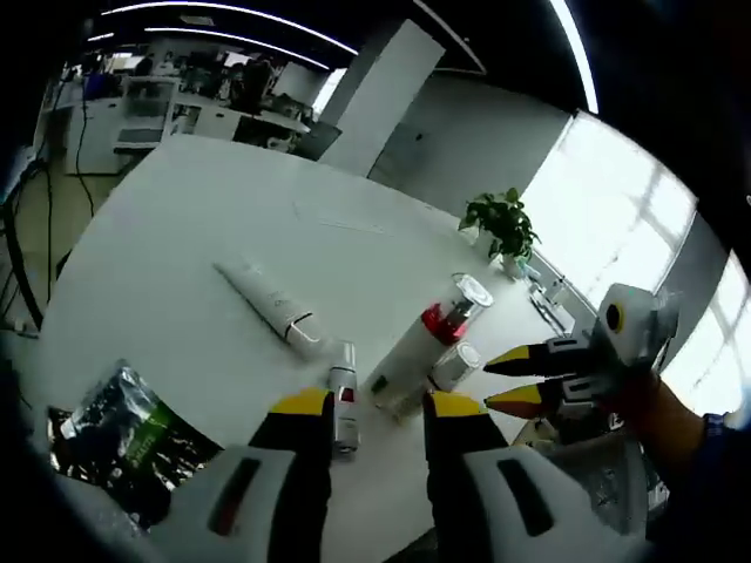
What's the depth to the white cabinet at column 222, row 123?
About 148.8 centimeters
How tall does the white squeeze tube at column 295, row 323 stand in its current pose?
About 3.0 centimeters
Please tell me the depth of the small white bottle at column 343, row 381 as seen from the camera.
About 22.3 centimeters
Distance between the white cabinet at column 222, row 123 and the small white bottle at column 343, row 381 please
About 234.2 centimeters
